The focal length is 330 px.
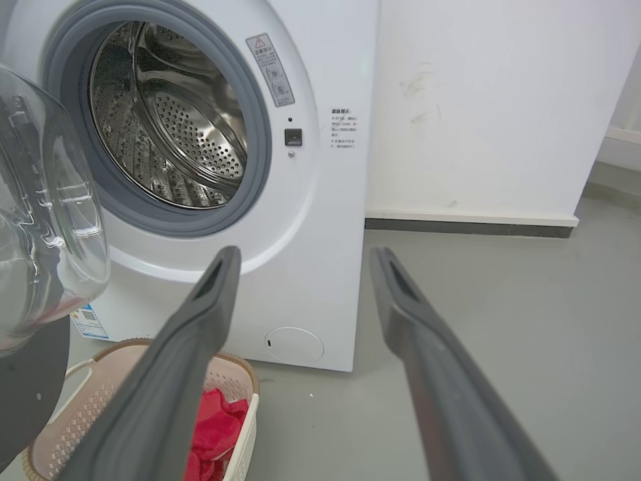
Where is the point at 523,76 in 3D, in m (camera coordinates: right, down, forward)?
(0.522, -0.422, 0.865)

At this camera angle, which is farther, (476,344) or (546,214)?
(546,214)

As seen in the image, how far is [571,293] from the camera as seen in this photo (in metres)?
0.88

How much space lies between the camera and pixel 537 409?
24.62 inches

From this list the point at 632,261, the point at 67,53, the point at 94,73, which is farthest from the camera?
the point at 632,261

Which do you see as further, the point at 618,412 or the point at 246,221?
the point at 618,412

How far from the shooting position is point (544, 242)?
1.08 metres

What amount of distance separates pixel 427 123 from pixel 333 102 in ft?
2.16

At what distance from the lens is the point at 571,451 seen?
1.840 feet

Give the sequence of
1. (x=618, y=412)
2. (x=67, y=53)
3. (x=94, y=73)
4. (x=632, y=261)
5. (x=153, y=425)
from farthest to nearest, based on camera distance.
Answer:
(x=632, y=261)
(x=618, y=412)
(x=94, y=73)
(x=67, y=53)
(x=153, y=425)

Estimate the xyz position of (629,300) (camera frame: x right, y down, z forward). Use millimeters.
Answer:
(780, 153, 856)

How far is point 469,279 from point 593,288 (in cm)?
31.0

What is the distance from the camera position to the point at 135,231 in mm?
544

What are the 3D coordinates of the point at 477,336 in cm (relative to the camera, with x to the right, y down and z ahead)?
(35.4, 21.8, 77.2)

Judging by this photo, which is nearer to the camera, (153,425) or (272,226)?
(153,425)

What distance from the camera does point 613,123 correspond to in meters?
1.31

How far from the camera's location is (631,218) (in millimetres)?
1199

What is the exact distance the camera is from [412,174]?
3.374 feet

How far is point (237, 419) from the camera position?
483 millimetres

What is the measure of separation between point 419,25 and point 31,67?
2.679ft

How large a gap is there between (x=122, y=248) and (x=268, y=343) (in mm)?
320

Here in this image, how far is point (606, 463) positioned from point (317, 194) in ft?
2.11

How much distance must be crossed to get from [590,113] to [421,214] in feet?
1.66
